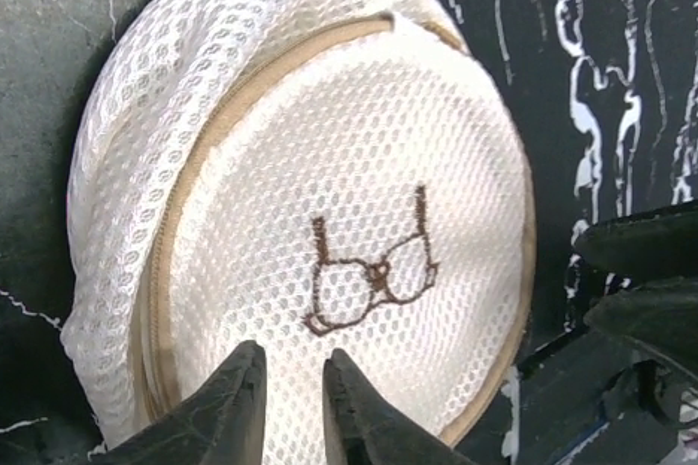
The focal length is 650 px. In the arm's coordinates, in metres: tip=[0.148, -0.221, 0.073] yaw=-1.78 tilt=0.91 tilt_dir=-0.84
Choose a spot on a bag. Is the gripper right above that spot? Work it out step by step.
Bag: at (337, 215)
Spot straight below the gripper: (220, 328)
Error right in the picture ≈ 0.040 m
Error up in the picture ≈ 0.029 m
Picture right, in the arm's axes = (cos(yaw), sin(yaw)) = (cos(-1.78), sin(-1.78)) = (-0.208, -0.978)
Picture up, in the arm's axes = (-sin(yaw), cos(yaw)) = (0.978, -0.208)
Move = error right × picture right + error up × picture up = 0.040 × (-0.208, -0.978) + 0.029 × (0.978, -0.208) = (0.020, -0.045) m
Target = tip + move = (0.148, -0.221) + (0.020, -0.045) = (0.168, -0.266) m
Length of the move = √(0.020² + (-0.045)²) = 0.049 m
Lined up (within 0.02 m)? 0.049 ≥ 0.02, so no
